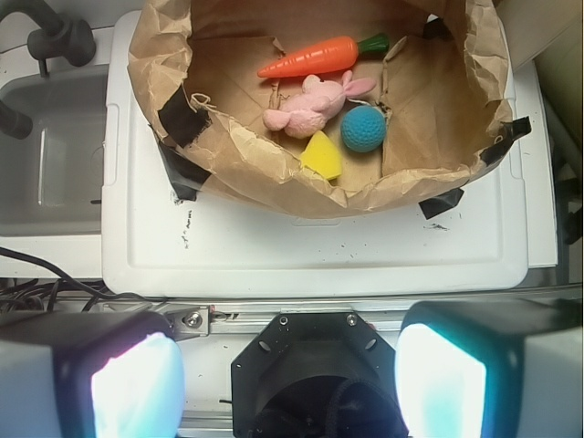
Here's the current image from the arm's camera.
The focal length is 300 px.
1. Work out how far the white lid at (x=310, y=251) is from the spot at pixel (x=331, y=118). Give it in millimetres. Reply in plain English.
As the crow flies, the white lid at (x=310, y=251) to the spot at pixel (x=331, y=118) is 129 mm.
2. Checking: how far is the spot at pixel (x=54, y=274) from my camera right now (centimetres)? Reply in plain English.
The spot at pixel (x=54, y=274) sits 29.5 cm from the camera.
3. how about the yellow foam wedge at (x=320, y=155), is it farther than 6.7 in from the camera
Yes.
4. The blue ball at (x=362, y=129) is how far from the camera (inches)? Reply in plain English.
From the viewpoint of this photo, the blue ball at (x=362, y=129) is 10.0 in away.
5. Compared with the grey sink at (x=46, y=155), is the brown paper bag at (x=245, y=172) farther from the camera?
No.
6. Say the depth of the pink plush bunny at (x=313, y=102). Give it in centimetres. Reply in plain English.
The pink plush bunny at (x=313, y=102) sits 25.4 cm from the camera.
